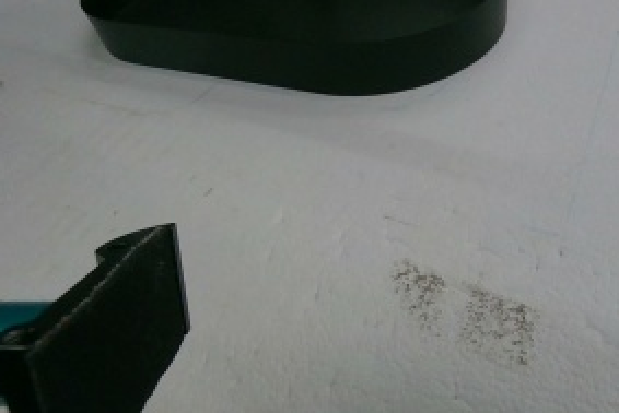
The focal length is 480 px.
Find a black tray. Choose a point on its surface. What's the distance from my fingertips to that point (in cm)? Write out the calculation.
Where the fingertips would meet: at (395, 249), depth ≈ 11.2 cm
Black tray: at (300, 16), depth ≈ 31.6 cm
Ahead = object depth - fingertip depth = 31.6 - 11.2 = 20.4 cm
Right of the fingertips ≈ -4.7 cm
Down from the fingertips ≈ -14.4 cm
Straight-line distance = sqrt(ahead^2 + right^2 + down^2) = sqrt(20.4^2 + (-4.7)^2 + (-14.4)^2) = 25.4 cm
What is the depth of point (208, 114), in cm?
25.5
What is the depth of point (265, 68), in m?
0.256
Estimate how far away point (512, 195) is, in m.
0.185
